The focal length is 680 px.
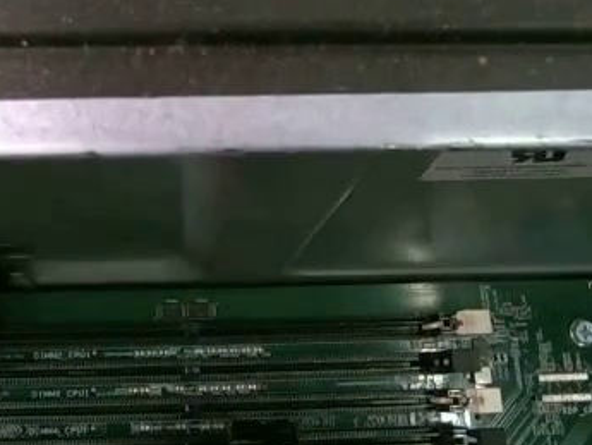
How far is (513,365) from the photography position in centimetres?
21.2

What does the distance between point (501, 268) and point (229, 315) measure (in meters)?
0.078

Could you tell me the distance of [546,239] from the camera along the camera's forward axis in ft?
0.544

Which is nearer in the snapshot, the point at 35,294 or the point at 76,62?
the point at 76,62

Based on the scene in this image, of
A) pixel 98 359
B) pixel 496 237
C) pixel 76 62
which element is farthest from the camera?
pixel 98 359

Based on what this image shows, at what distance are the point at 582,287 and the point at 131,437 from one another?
142 millimetres

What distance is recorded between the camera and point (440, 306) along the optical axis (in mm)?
209

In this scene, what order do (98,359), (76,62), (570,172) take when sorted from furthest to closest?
1. (98,359)
2. (570,172)
3. (76,62)

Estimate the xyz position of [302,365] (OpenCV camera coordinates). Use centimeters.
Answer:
(0.1, 4.1, 20.0)

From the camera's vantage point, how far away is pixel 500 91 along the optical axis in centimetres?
6.2

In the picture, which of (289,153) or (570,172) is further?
(570,172)

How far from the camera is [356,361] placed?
0.202m

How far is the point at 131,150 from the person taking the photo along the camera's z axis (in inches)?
2.21

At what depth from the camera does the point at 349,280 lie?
8.15 inches

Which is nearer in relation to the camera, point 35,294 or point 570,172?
point 570,172

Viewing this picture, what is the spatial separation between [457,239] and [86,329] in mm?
106

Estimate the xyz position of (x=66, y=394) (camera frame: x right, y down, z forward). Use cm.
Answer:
(-6.5, 4.8, 18.8)

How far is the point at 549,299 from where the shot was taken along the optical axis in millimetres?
218

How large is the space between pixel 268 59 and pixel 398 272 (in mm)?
144

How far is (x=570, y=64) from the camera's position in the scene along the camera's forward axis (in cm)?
6.4

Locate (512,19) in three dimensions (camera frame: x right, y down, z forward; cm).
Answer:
(1.9, -1.8, 6.2)

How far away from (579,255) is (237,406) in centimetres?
9.9
